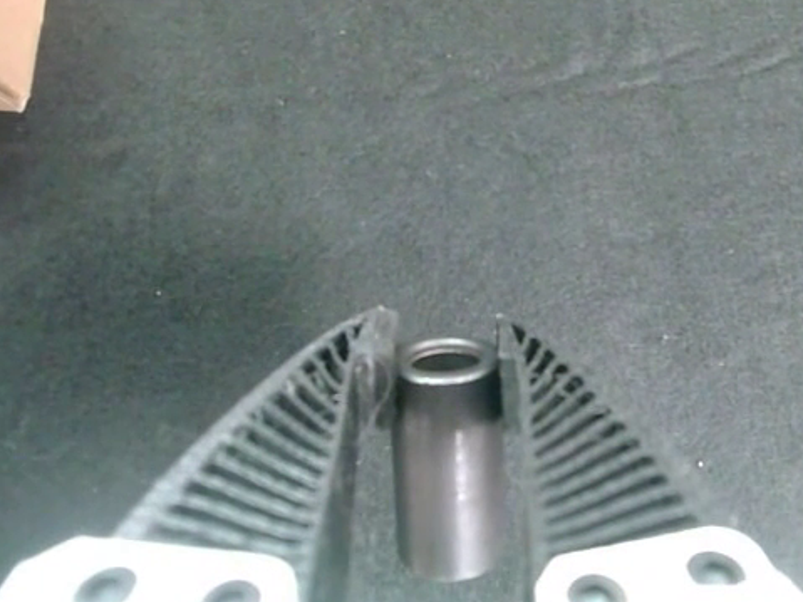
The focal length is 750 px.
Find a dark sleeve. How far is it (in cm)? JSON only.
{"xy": [445, 461], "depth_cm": 12.6}
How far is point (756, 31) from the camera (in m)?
0.232
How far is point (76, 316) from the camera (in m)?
0.206
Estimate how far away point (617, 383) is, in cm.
20.5
